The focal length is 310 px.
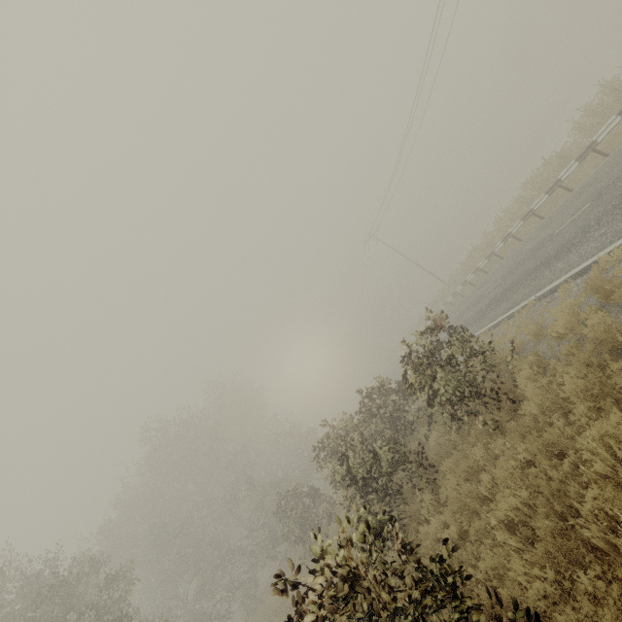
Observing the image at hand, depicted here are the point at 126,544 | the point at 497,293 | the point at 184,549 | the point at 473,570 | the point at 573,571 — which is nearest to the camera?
the point at 573,571

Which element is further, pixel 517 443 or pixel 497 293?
pixel 497 293

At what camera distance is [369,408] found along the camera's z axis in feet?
42.2

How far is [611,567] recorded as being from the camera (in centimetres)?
366

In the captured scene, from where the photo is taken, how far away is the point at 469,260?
25.9 meters

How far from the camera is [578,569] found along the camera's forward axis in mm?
3504

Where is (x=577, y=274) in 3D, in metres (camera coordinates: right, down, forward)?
(7.32, -1.00, 8.54)

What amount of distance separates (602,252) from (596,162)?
9048 mm

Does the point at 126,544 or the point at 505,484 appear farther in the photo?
the point at 126,544

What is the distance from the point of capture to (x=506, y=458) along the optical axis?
6176 millimetres

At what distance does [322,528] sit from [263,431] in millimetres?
23940

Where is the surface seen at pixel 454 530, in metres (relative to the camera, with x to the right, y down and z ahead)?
(2.95, 4.50, 6.39)

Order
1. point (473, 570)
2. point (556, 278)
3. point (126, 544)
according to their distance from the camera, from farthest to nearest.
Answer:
point (126, 544), point (556, 278), point (473, 570)

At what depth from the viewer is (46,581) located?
12.7 m

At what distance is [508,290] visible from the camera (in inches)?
532
